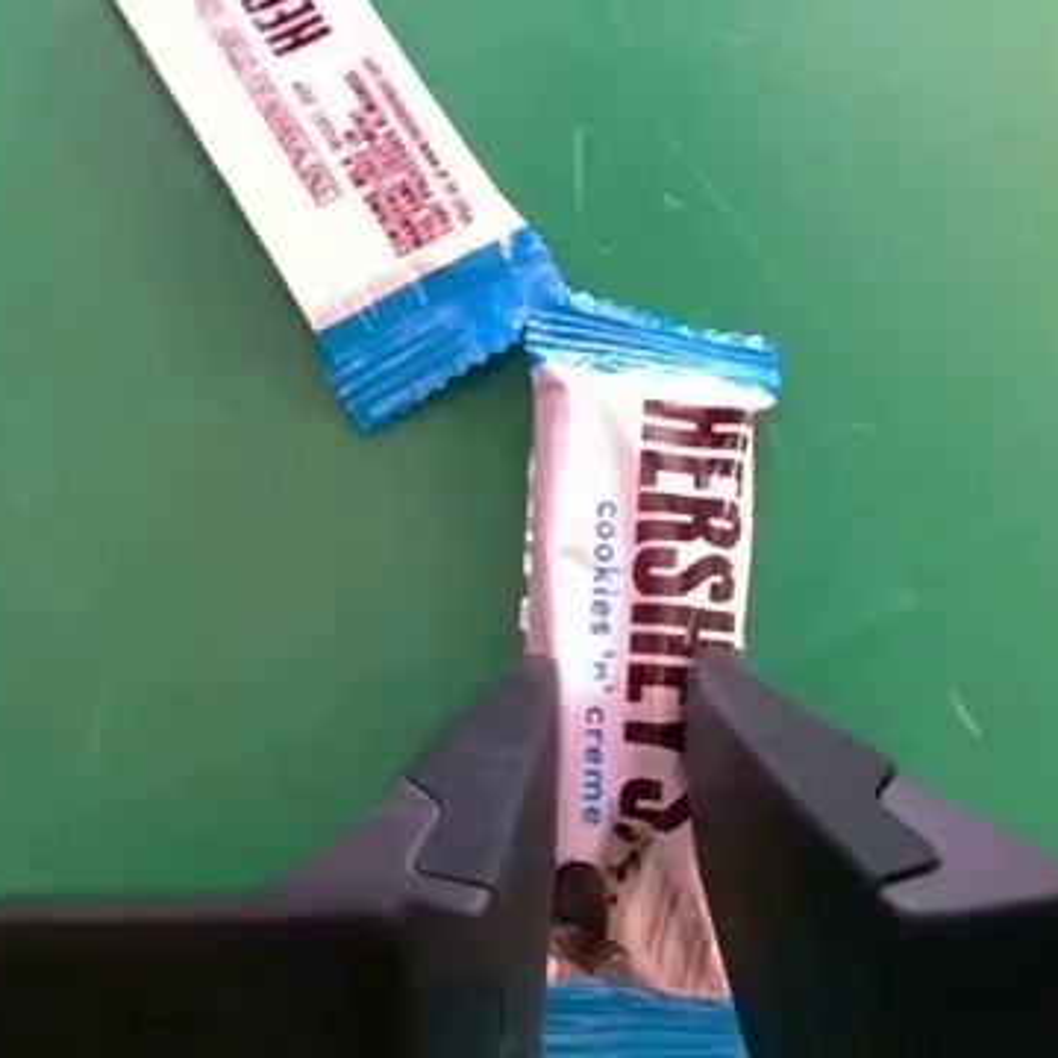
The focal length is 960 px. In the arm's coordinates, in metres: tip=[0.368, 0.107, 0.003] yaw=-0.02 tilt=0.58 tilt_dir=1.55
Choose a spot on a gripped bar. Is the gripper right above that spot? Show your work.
Gripped bar: at (642, 559)
Spot straight below the gripper: (633, 693)
Gap right in the picture ≈ 0.002 m
Gap up in the picture ≈ 0.015 m
Picture right, in the arm's axes = (cos(yaw), sin(yaw)) = (cos(-0.02), sin(-0.02)) = (1.000, -0.020)
Picture up, in the arm's axes = (-sin(yaw), cos(yaw)) = (0.020, 1.000)
Move = gap right · picture right + gap up · picture up = 0.002 · (1.000, -0.020) + 0.015 · (0.020, 1.000) = (0.002, 0.015) m
New position = tip + move = (0.368, 0.107) + (0.002, 0.015) = (0.370, 0.122) m
Length of the move = √(0.002² + 0.015²) = 0.015 m
Lined up (within 0.02 m)? 0.015 < 0.02, so yes
